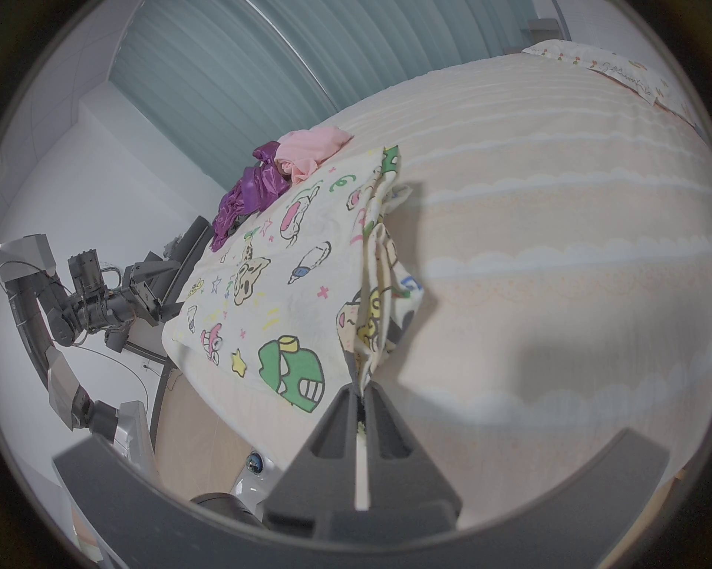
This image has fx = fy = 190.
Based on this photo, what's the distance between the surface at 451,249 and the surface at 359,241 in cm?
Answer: 6.1 cm
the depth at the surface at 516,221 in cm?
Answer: 9.4 cm
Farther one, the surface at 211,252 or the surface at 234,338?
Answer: the surface at 211,252
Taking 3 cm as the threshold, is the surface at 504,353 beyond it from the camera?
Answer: yes
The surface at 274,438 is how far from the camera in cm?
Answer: 10.8 cm
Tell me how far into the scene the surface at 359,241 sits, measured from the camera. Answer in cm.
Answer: 9.2 cm
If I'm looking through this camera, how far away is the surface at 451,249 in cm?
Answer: 11.2 cm
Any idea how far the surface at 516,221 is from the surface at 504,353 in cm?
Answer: 8.2 cm
